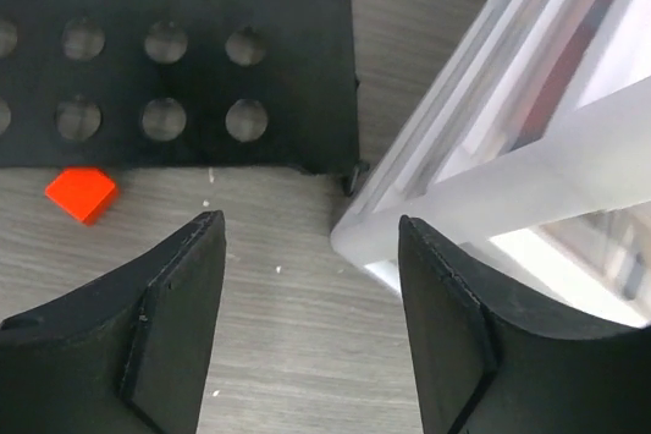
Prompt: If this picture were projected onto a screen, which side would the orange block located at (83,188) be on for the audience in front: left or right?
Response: left

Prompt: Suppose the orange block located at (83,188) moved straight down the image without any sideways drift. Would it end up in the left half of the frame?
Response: yes

